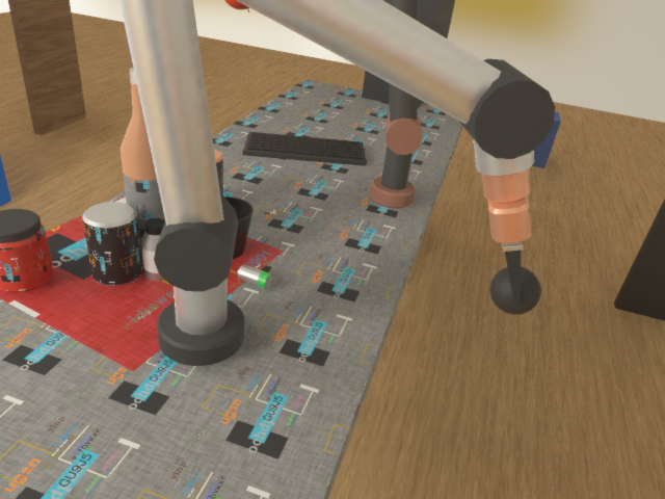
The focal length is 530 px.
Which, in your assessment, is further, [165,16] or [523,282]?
[523,282]

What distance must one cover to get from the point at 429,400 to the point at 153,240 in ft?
3.56

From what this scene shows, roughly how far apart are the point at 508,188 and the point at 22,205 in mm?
2282

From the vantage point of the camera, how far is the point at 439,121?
1.67 metres

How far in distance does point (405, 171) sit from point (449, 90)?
548 mm

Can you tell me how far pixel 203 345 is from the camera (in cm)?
67.3

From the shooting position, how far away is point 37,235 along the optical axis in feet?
2.48

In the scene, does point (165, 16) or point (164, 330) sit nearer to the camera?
point (165, 16)

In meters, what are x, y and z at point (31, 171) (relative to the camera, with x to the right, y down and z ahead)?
(-1.458, -0.380, 2.578)

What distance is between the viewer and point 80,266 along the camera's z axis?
0.84 metres

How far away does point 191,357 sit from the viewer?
67.6 centimetres

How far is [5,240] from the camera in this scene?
725mm

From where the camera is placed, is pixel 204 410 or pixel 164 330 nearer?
pixel 204 410

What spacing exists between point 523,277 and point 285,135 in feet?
2.76

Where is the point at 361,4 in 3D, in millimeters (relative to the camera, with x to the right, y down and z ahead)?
(27, -234, 508)

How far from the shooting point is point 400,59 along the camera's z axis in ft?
1.75

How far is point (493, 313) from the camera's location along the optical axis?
2.00 m
